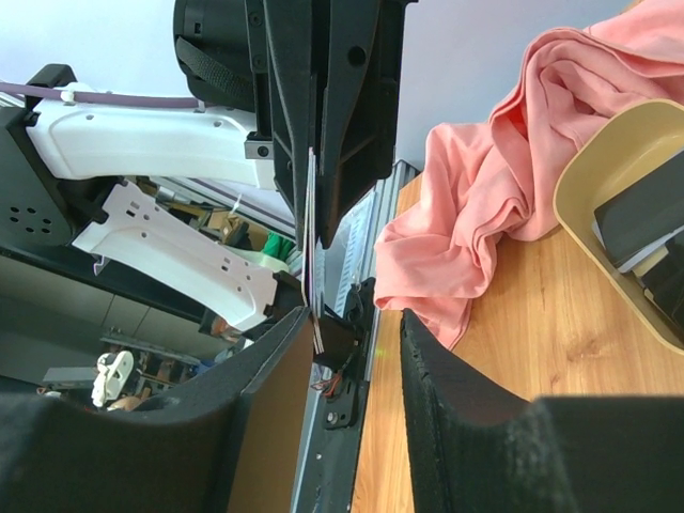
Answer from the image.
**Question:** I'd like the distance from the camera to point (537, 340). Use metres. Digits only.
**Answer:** 0.350

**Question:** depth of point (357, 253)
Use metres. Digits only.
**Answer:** 0.727

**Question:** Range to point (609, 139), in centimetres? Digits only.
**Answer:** 31.9

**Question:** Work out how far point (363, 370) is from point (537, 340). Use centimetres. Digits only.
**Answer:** 26.0

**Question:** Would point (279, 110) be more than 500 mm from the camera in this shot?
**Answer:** no

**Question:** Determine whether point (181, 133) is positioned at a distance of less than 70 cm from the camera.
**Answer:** yes

